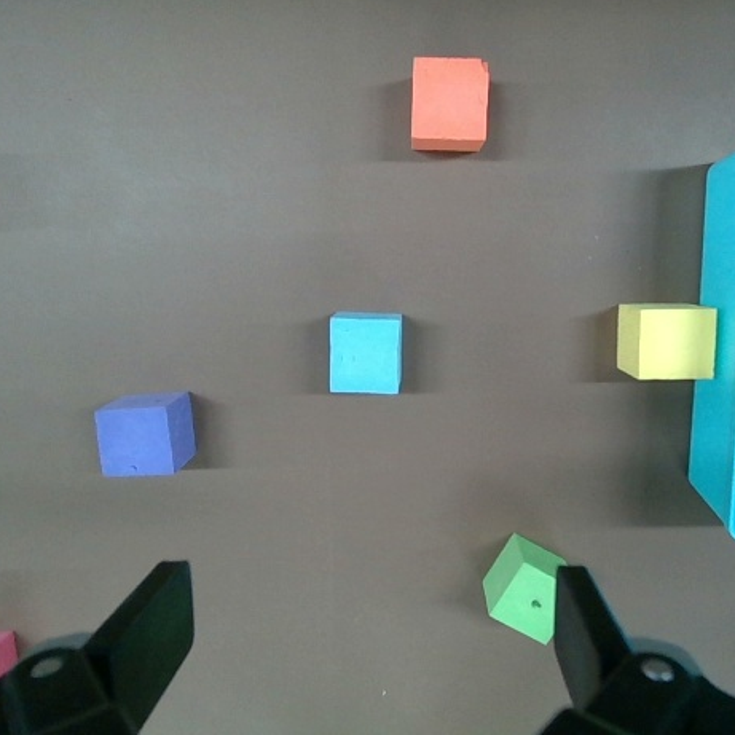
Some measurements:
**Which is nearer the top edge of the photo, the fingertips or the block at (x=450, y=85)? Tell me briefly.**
The block at (x=450, y=85) is nearer the top of the photo than the fingertips.

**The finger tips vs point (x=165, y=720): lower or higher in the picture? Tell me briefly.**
In the picture, the finger tips appear higher than point (x=165, y=720).

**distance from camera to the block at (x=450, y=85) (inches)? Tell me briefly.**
Looks like 18.8 in.

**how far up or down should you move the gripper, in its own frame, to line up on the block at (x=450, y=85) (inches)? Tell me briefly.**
That's 9.1 in up, gripper frame.

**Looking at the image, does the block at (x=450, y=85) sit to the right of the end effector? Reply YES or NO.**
YES

